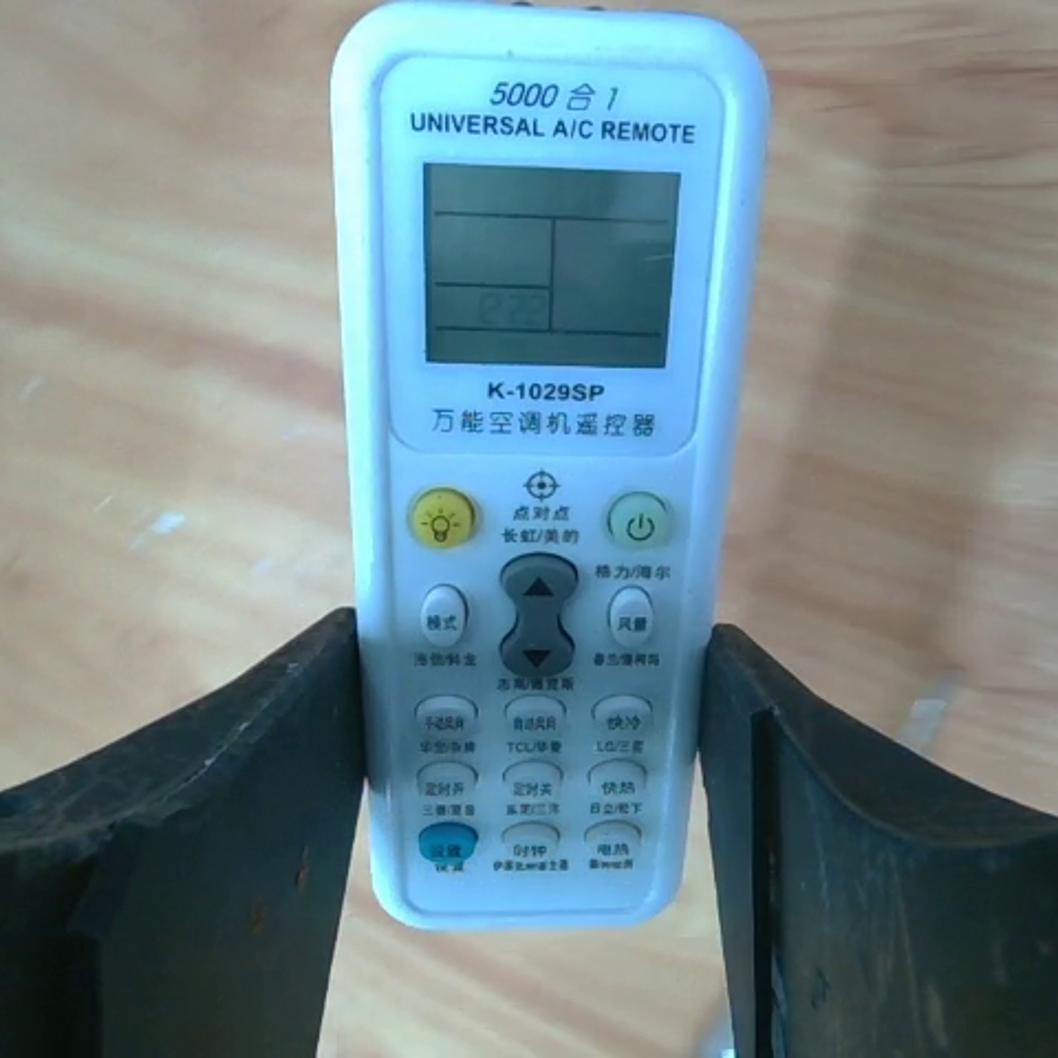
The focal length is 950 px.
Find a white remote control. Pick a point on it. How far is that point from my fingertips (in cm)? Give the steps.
Where the fingertips would meet: at (534, 638), depth ~ 14.9 cm
White remote control: at (552, 131), depth ~ 10.3 cm
Ahead = object depth - fingertip depth = 10.3 - 14.9 = -4.6 cm
Right of the fingertips ~ 0.4 cm
Down from the fingertips ~ -6.1 cm
Total distance = sqrt(ahead**2 + right**2 + down**2) = sqrt((-4.6)**2 + 0.4**2 + (-6.1)**2) = 7.7 cm
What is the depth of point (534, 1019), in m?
0.257
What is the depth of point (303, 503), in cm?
27.1
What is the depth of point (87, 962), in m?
0.060
